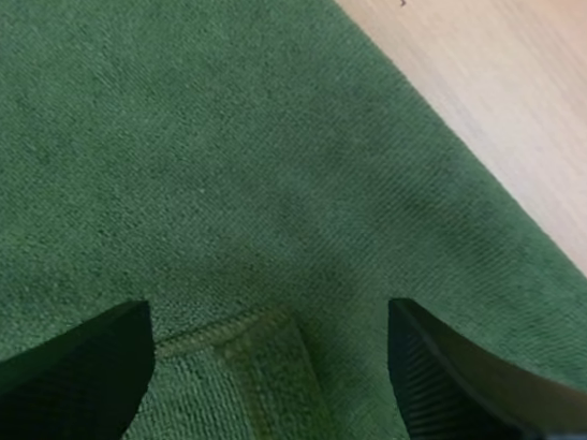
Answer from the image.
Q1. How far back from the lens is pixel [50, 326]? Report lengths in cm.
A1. 14.8

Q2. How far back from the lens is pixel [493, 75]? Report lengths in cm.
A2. 16.4

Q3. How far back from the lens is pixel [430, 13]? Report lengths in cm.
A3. 16.5

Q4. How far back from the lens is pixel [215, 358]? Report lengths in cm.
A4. 14.7

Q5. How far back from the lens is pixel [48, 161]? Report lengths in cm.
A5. 15.1

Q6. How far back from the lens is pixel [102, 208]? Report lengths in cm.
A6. 15.1

